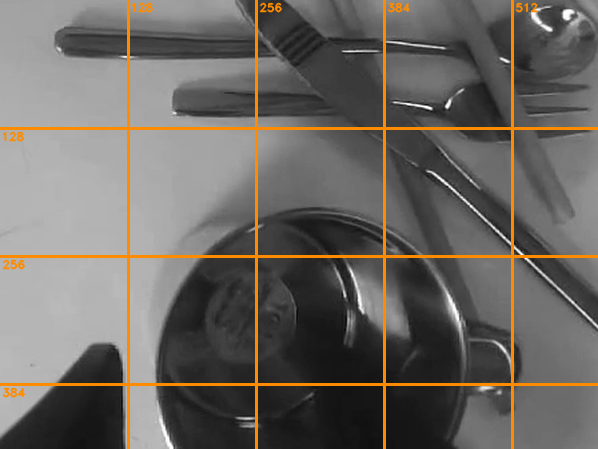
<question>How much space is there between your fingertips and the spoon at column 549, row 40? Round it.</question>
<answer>21 cm</answer>
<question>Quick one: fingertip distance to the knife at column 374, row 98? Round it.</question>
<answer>16 cm</answer>
